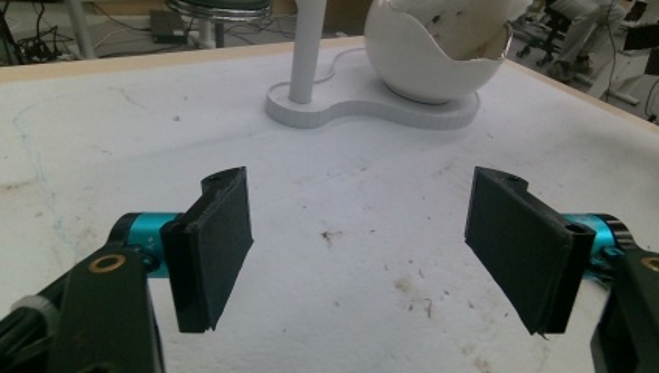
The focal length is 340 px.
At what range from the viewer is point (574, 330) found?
0.608 feet

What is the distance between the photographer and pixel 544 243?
0.247ft

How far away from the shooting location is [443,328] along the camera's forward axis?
172 mm

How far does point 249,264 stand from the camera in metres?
0.179

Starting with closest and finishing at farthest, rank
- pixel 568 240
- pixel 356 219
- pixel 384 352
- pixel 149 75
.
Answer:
pixel 568 240, pixel 384 352, pixel 356 219, pixel 149 75

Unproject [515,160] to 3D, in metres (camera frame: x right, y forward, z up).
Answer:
(0.173, 0.313, 0.024)

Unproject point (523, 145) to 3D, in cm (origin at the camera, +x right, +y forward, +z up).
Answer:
(19.7, 34.2, 4.2)

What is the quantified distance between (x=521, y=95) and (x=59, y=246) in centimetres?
50.8

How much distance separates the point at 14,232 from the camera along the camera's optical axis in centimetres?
16.8

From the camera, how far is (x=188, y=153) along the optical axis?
0.779 feet

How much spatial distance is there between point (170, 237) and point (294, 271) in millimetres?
117

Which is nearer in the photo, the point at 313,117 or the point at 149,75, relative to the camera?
the point at 313,117

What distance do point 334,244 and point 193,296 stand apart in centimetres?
13.0

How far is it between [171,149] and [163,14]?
2.282 metres

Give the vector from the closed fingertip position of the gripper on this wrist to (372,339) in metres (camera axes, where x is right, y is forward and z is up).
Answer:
(0.011, 0.047, -0.066)

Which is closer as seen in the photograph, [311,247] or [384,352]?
[384,352]

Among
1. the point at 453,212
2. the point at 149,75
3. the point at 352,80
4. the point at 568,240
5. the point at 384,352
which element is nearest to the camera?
the point at 568,240

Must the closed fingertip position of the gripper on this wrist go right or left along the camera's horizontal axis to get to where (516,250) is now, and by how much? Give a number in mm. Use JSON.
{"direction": "right", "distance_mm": 38}

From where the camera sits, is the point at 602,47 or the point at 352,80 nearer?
the point at 352,80

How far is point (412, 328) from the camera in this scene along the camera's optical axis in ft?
0.553

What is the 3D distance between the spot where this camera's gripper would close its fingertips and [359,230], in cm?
10.0

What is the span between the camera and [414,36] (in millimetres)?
277

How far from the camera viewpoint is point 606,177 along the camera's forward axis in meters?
0.323

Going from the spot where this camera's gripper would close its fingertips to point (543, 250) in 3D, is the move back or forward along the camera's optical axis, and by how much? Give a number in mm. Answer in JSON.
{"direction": "back", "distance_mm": 38}

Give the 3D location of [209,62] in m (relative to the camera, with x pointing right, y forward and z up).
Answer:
(-0.126, 0.350, 0.129)

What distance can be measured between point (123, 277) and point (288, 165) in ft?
0.614

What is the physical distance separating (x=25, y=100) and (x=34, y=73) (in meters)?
0.045
